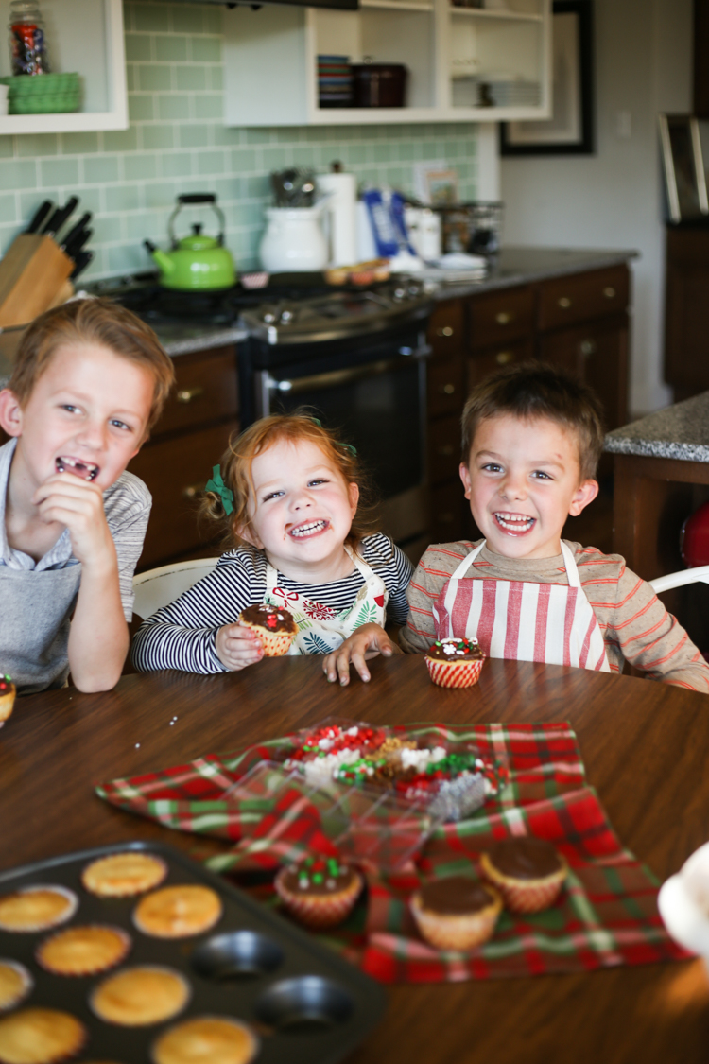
**Distance from camera: which is greater, the red and white cupcake liner @ [456, 925] or the paper towel roll?**
Depth comparison of the red and white cupcake liner @ [456, 925] and the paper towel roll: the farther is the paper towel roll.

**Give an estimate of the overall length of the paper towel roll. Give it in metres.**
In the real world, the longest dimension of the paper towel roll is about 0.26 meters.

**Tell me the width of the cupcake with sprinkles @ [319, 891] in the real world. Give it in metres.**
Edge to edge, the cupcake with sprinkles @ [319, 891] spans 0.07 meters.

**Where along the depth axis is the cupcake with sprinkles @ [319, 891], counting from the camera in metres?**
The distance between the lens and the cupcake with sprinkles @ [319, 891] is 1.42 meters.

**How far are the green tea kettle @ [195, 253] and the unfrosted muffin @ [140, 996] from each other in metres?**
The 3D distance between the green tea kettle @ [195, 253] and the unfrosted muffin @ [140, 996] comes to 3.08 meters.

